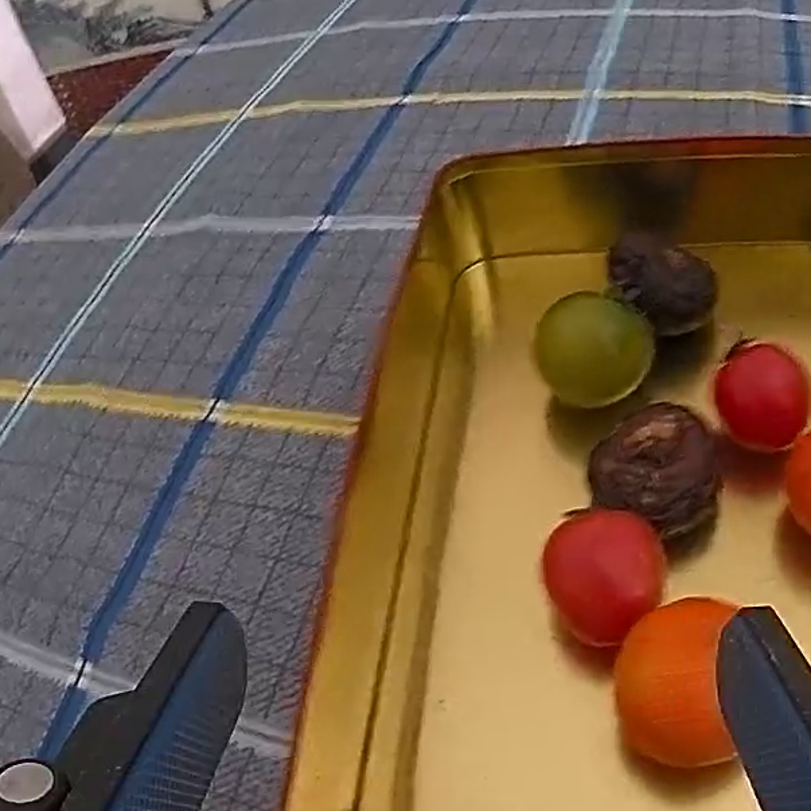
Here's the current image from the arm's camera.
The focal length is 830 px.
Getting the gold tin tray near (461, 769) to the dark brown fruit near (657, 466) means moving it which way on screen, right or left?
right
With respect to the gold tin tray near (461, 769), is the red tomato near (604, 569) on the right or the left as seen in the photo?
right
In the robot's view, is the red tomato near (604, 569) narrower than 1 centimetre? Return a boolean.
False
